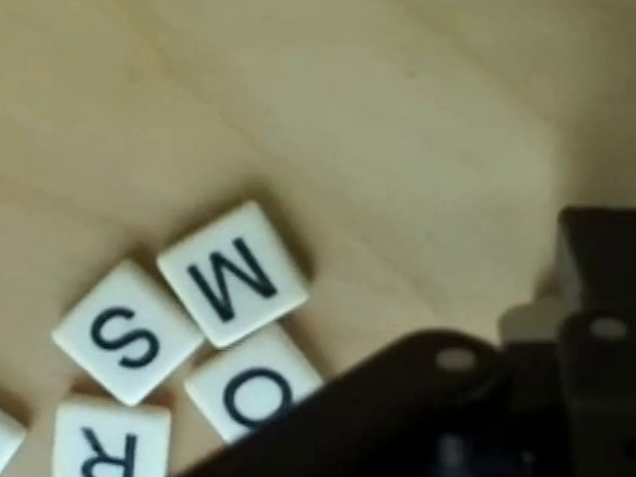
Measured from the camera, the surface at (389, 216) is 174 millimetres away.
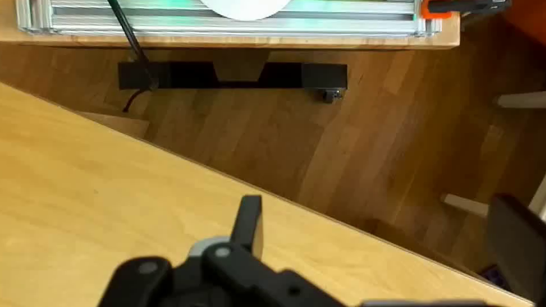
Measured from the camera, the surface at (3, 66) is 1271 millimetres away.
